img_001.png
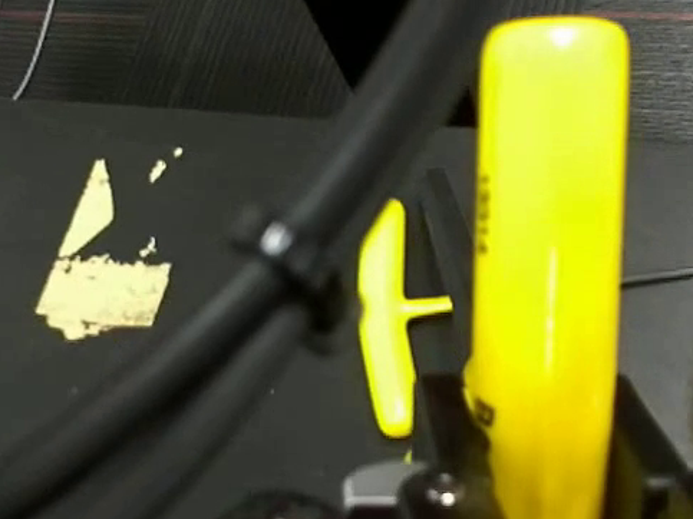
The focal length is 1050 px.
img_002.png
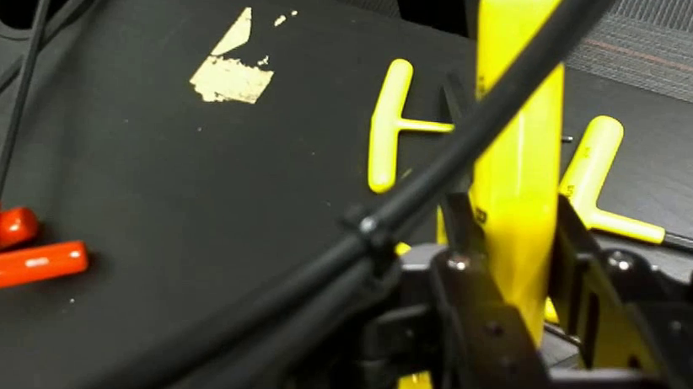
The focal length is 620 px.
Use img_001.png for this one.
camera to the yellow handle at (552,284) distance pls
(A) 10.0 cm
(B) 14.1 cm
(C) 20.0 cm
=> B
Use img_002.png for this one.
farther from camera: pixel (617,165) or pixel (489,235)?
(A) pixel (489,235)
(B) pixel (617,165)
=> B
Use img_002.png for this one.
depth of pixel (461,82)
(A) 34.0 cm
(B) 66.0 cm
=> A
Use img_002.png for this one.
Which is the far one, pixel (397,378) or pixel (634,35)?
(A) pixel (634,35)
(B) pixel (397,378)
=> A
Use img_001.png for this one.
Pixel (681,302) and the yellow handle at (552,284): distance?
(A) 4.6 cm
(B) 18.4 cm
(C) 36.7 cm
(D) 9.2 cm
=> B
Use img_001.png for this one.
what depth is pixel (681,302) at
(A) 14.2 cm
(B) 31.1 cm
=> B
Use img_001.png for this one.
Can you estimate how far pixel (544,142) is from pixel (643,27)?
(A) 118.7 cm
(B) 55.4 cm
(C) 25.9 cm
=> A
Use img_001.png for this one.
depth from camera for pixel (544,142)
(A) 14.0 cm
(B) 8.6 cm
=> A
